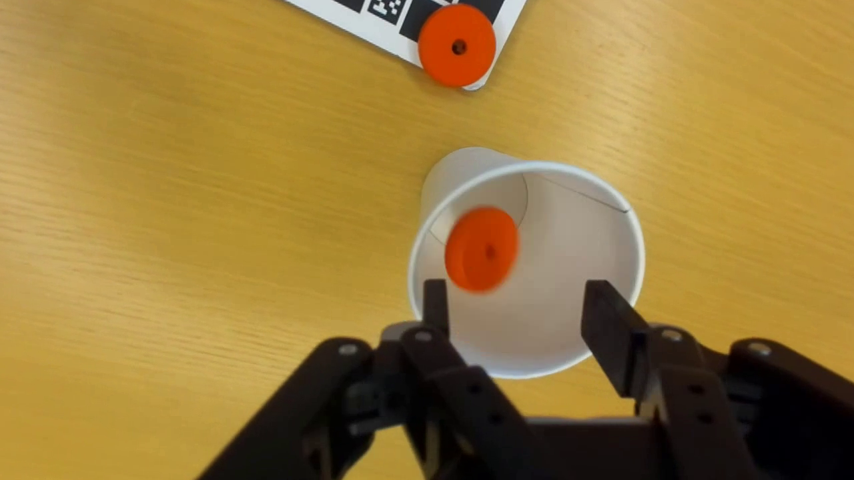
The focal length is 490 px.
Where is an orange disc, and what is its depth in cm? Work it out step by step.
Pixel: (458, 35)
Endpoints: (418, 45), (496, 45)
Span in pixels = 496 - 418 = 78 px
Physical span ≈ 3.7 cm
Distance from the camera = focal length × physical span / span in pixels = 490 × 3.7 / 78 = 23.2 cm
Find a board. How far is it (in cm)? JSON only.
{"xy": [383, 21], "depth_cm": 23.5}
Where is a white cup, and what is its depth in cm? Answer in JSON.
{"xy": [544, 347], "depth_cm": 21.1}
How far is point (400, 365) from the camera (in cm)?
11.9
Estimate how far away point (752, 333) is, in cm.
33.8
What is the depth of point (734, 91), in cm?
27.3
